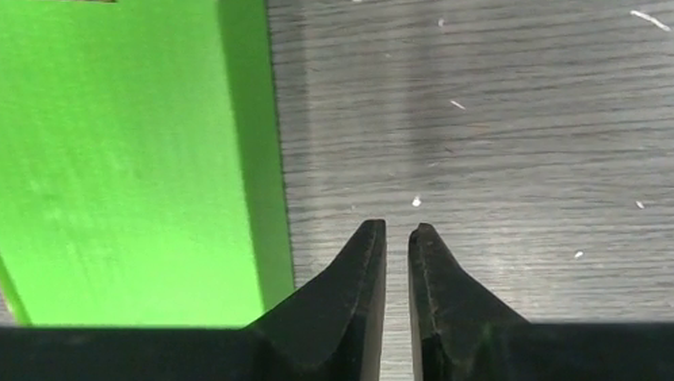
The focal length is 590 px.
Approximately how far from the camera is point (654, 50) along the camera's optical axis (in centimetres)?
12.6

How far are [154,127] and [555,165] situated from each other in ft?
0.33

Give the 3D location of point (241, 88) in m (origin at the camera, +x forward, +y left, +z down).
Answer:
(0.134, 0.021, -0.023)

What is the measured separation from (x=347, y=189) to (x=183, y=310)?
2.28 inches

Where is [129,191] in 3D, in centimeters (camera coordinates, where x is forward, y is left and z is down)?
(15.1, 5.1, 0.0)

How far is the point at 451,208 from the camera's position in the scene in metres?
0.16

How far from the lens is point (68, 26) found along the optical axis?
12.8cm

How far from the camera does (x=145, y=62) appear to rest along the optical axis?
12.9 cm

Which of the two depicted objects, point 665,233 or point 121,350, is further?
point 665,233

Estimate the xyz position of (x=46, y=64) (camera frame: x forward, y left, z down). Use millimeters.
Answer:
(135, 63, -28)

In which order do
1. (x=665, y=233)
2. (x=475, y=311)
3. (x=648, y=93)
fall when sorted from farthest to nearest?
(x=665, y=233) → (x=648, y=93) → (x=475, y=311)

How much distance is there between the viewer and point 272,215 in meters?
0.17

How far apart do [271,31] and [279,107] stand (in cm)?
2.1

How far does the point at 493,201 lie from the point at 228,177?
0.234 ft

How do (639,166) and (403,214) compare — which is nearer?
(639,166)

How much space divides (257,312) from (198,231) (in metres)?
0.03

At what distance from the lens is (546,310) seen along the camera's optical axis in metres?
0.18

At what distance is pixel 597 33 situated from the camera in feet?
0.42

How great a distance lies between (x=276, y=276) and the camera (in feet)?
0.57

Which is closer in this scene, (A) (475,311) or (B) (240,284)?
(A) (475,311)

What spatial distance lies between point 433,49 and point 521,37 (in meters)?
0.02

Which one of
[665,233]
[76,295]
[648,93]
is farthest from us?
[76,295]

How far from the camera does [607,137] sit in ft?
0.46
